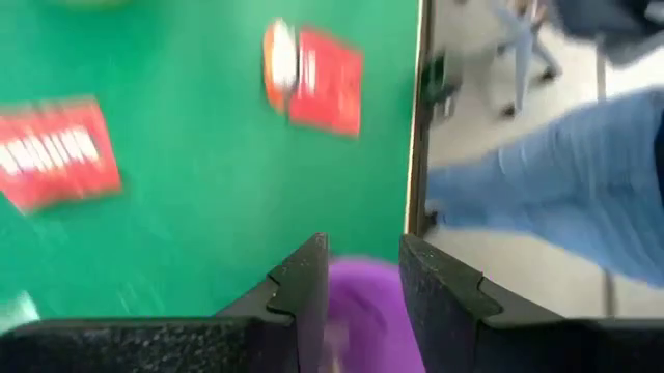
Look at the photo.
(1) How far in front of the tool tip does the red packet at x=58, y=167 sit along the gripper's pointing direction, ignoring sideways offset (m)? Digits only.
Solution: 0.154
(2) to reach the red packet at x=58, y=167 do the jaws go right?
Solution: no
